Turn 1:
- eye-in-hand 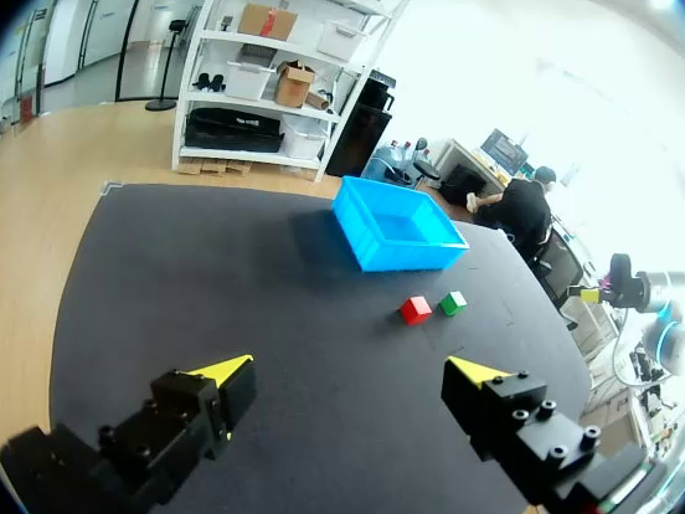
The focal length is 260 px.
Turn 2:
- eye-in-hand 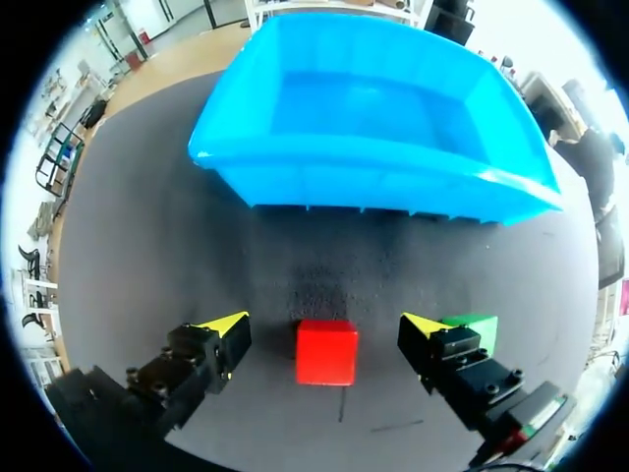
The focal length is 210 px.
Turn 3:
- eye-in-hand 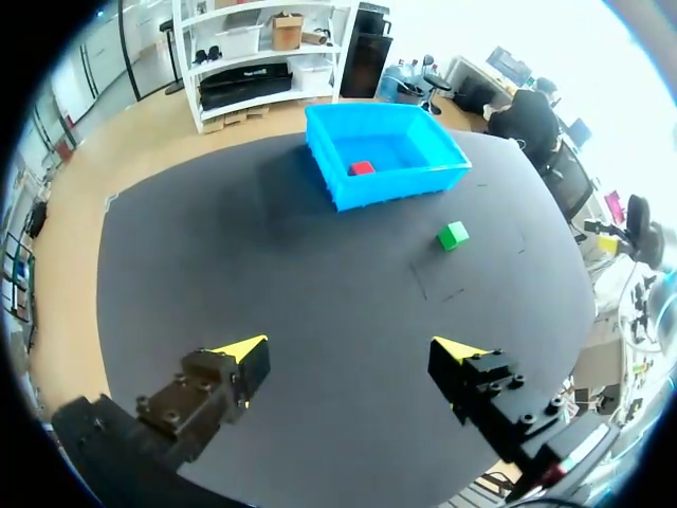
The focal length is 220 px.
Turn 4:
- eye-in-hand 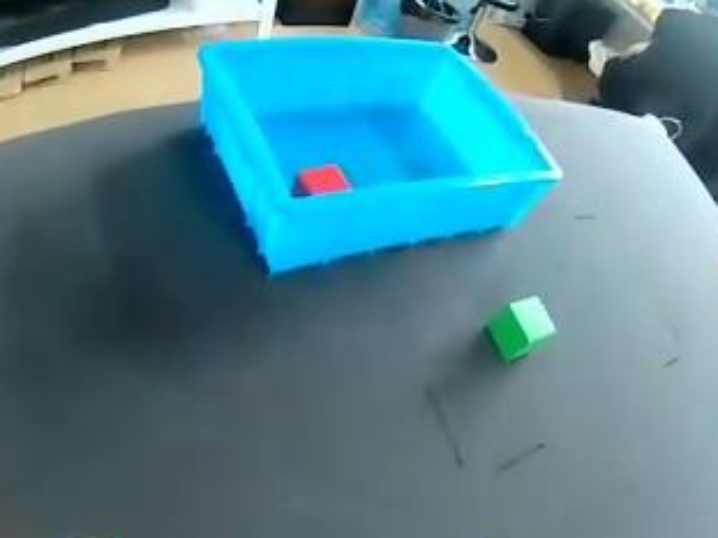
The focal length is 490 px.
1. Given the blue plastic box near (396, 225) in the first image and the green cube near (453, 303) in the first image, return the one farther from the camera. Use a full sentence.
Of the blue plastic box near (396, 225) in the first image and the green cube near (453, 303) in the first image, the more remote from the camera is the blue plastic box.
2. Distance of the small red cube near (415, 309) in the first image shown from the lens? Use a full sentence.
The depth of the small red cube near (415, 309) in the first image shown is 14.0 inches.
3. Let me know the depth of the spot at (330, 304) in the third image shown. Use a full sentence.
Relative to the camera, the spot at (330, 304) in the third image shown sits at a depth of 9.9 inches.
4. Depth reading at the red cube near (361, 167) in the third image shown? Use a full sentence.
The red cube near (361, 167) in the third image shown appears at a camera distance of 11.4 inches.
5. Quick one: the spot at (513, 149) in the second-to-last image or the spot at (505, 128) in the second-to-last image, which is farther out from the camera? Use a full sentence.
Comparing how far the spot at (505, 128) in the second-to-last image and the spot at (513, 149) in the second-to-last image are from the camera, the farther is the spot at (505, 128) in the second-to-last image.
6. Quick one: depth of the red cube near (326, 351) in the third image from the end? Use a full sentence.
Measured from the camera, the red cube near (326, 351) in the third image from the end is 3.5 inches away.
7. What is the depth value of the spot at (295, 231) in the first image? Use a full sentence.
Seen from the camera, the spot at (295, 231) in the first image lies at a depth of 16.1 inches.
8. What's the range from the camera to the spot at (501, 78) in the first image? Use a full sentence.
The camera sees the spot at (501, 78) in the first image at a depth of 83.5 inches.
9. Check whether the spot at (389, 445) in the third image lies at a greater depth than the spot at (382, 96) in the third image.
No.
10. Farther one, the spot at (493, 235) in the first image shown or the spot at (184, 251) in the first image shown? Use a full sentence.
Out of the spot at (493, 235) in the first image shown and the spot at (184, 251) in the first image shown, the one further from the camera is the spot at (493, 235) in the first image shown.
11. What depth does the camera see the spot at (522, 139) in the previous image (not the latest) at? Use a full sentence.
The spot at (522, 139) in the previous image (not the latest) has a depth from the camera of 44.0 inches.
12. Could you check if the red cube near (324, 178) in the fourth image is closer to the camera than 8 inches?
No.
